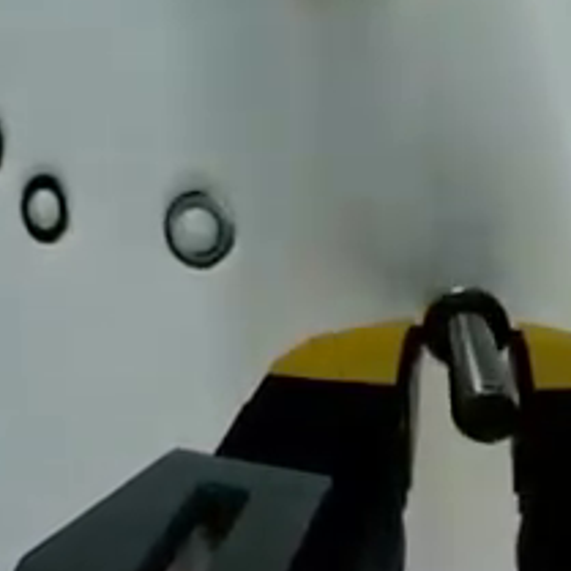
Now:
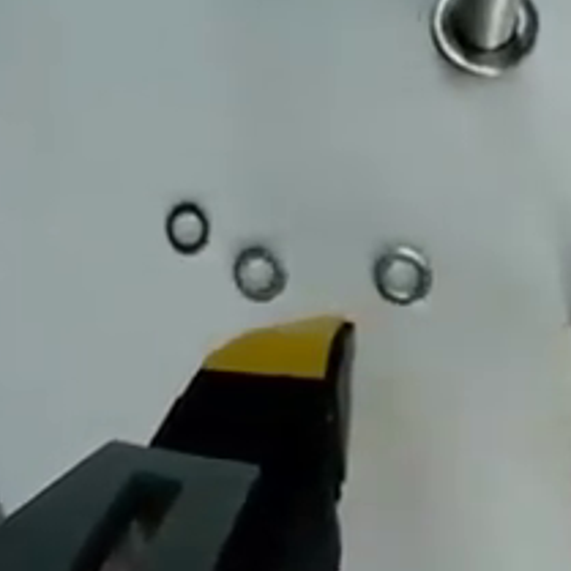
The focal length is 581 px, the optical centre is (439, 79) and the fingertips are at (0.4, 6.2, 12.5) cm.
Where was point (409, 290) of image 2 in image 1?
[206, 247]
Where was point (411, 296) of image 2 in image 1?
[209, 255]
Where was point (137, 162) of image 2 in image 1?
out of view
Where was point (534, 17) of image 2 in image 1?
out of view
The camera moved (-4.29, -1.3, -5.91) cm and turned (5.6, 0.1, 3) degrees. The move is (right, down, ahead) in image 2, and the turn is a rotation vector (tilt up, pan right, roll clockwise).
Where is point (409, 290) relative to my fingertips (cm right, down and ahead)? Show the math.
Match in image 1: (206, 247)
Lens distortion: large, but it mostly cancels out here
Corrected for the turn = (206, 247) rotated by (-5.6, -0.1, -3) degrees = (208, 323)
Shift in x = 208 - 409 = -201 px
Pixels from centre = 208 - 439 = -231 px
Depth = (focal length * move right - pixels from centre * move ahead) / shift = (581 * (-4.29) - (-231) * (-5.91)) / (-201) = (-2492.49 - 1365.21) / (-201) = -3857.7 / (-201) = 19.2 cm
Right of the camera: about -1.0 cm
Down from the camera: about 7.3 cm
Offset = (right, down, depth) - fingertips = (-1.0, 7.3, 19.2) - (0.4, 6.2, 12.5) = (-1.4, 1.1, 6.7) cm
Between the fingers? no
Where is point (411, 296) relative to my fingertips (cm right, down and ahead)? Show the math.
Match in image 1: (209, 255)
Lens distortion: large, but it mostly cancels out here
Corrected for the turn = (209, 255) rotated by (-5.6, -0.1, -3) degrees = (211, 332)
Shift in x = 211 - 411 = -200 px
Pixels from centre = 211 - 439 = -228 px
Depth = (focal length * move right - pixels from centre * move ahead) / shift = (581 * (-4.29) - (-228) * (-5.91)) / (-200) = (-2492.49 - 1347.48) / (-200) = -3839.97 / (-200) = 19.2 cm
Right of the camera: about -1.0 cm
Down from the camera: about 7.5 cm
Offset = (right, down, depth) - fingertips = (-1.0, 7.5, 19.2) - (0.4, 6.2, 12.5) = (-1.4, 1.3, 6.7) cm
Between the fingers? no
